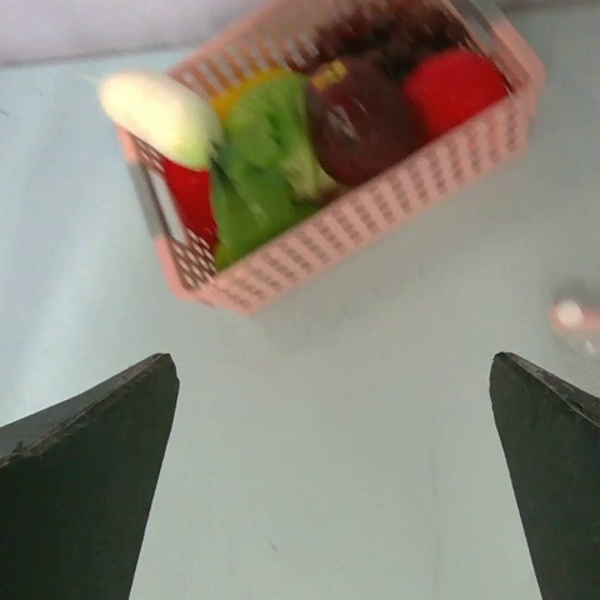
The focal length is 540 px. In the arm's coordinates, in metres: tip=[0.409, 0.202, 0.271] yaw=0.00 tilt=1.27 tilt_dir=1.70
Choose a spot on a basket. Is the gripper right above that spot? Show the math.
Basket: at (265, 40)
Where the gripper would land: (467, 447)
Error right in the picture ≈ -0.131 m
Error up in the picture ≈ 0.334 m
Picture right, in the arm's axes = (cos(yaw), sin(yaw)) = (cos(0.00), sin(0.00)) = (1.000, 0.000)
Picture up, in the arm's axes = (-sin(yaw), cos(yaw)) = (0.000, 1.000)
Move = error right * picture right + error up * picture up = -0.131 * (1.000, 0.000) + 0.334 * (0.000, 1.000) = (-0.131, 0.334) m
Goal = tip + move = (0.409, 0.202) + (-0.131, 0.334) = (0.278, 0.536) m
Distance to move = sqrt((-0.131)^2 + 0.334^2) = 0.359 m
Lined up (within 0.02 m)? 0.359 >= 0.02, so no
